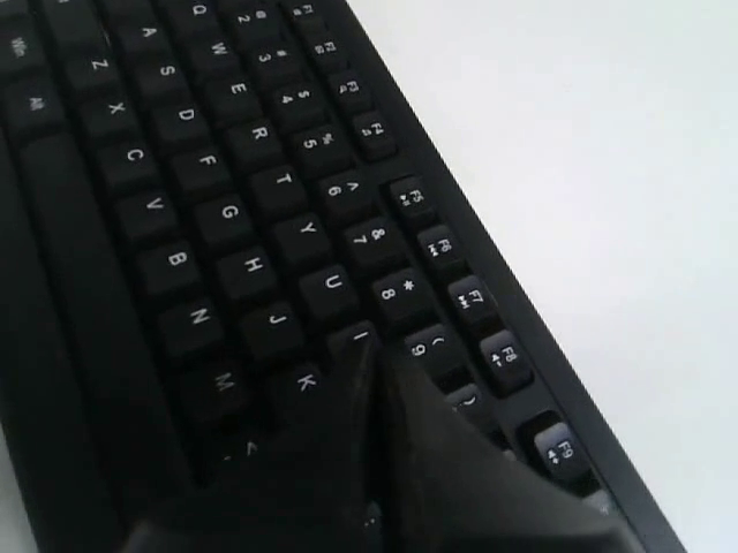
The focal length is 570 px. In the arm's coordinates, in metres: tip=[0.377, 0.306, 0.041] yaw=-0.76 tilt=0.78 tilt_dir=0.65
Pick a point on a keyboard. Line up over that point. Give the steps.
Keyboard: at (232, 204)
Where the gripper would land: (352, 429)
Gap right in the image: about -0.038 m
Gap up in the image: about 0.065 m
Image right, in the arm's axes = (cos(yaw), sin(yaw)) = (cos(-0.76), sin(-0.76)) = (0.725, -0.689)
Image up, in the arm's axes = (-sin(yaw), cos(yaw)) = (0.689, 0.725)
Move = gap right * image right + gap up * image up = -0.038 * (0.725, -0.689) + 0.065 * (0.689, 0.725) = (0.017, 0.073) m
Target = tip + move = (0.377, 0.306) + (0.017, 0.073) = (0.394, 0.379) m
Distance to move = sqrt(0.017^2 + 0.073^2) = 0.075 m
Lined up before moving (within 0.02 m)? 0.075 >= 0.02, so no
